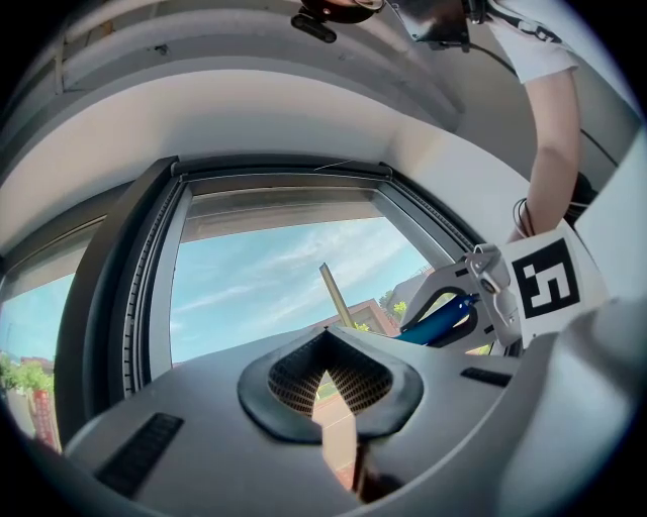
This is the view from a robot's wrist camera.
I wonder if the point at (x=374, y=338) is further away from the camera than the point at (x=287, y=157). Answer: No.
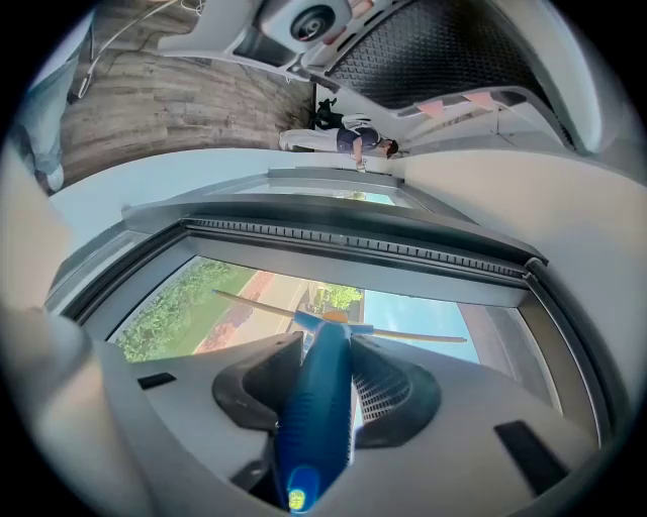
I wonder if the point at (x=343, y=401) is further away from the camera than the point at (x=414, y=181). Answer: No.
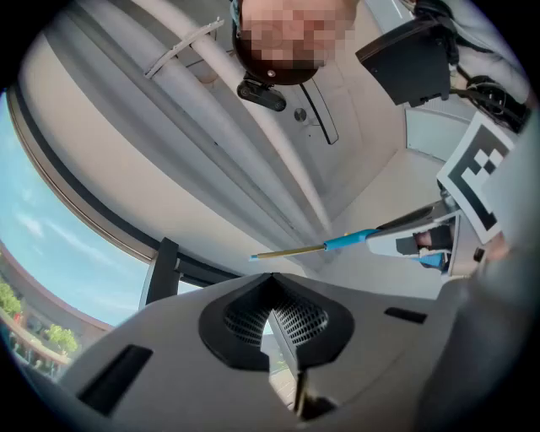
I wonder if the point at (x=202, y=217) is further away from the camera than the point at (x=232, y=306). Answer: Yes.
